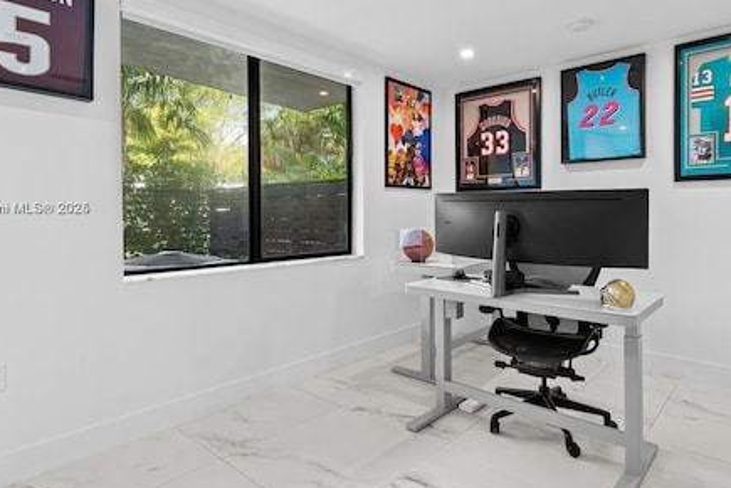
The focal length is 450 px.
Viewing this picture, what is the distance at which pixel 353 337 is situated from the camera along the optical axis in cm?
371

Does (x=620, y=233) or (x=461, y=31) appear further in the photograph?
(x=461, y=31)

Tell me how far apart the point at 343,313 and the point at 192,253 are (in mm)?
1242

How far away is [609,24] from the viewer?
276cm

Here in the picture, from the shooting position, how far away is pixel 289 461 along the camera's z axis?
91.3 inches

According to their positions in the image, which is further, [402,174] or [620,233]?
[402,174]

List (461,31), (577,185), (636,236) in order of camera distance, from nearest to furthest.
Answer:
(636,236) → (461,31) → (577,185)

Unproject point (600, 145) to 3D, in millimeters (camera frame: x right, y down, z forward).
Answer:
(1898, -791, 3354)

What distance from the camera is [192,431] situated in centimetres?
269

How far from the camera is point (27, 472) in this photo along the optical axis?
2.30 metres

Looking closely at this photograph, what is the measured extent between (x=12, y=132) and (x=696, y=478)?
3480 mm

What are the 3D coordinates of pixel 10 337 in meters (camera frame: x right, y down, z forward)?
(-1.58, 0.41, 2.24)

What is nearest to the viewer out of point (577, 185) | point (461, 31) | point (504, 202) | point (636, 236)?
point (636, 236)

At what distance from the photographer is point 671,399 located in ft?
9.05

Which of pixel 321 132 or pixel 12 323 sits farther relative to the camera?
pixel 321 132

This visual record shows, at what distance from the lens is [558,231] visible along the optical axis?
84.0 inches

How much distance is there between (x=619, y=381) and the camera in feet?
10.0

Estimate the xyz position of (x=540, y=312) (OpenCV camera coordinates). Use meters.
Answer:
(0.84, 0.32, 2.07)

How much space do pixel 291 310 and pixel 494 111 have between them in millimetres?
2559

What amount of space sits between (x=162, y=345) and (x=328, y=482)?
4.05ft

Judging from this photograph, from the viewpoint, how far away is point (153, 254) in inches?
110

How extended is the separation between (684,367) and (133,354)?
359cm

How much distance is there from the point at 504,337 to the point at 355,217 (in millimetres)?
1758
